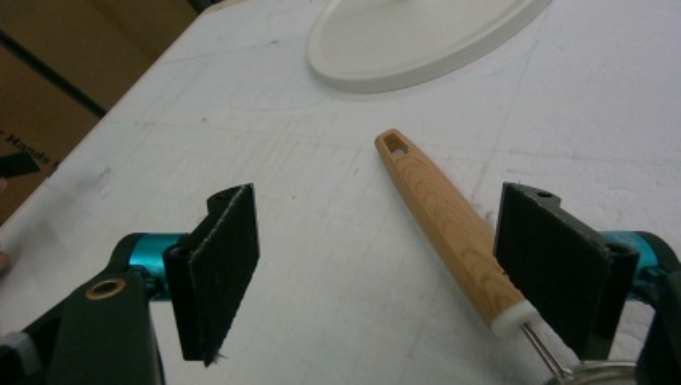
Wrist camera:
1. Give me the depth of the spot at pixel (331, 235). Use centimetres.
19.2 cm.
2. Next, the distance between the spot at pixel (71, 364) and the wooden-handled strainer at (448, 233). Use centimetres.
12.6 cm.
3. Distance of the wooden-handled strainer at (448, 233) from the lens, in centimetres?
14.3 cm.
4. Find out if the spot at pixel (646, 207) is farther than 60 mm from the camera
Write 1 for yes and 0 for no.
1
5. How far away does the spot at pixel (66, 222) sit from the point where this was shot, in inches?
15.1 in.
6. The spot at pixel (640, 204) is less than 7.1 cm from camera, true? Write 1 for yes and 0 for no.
0
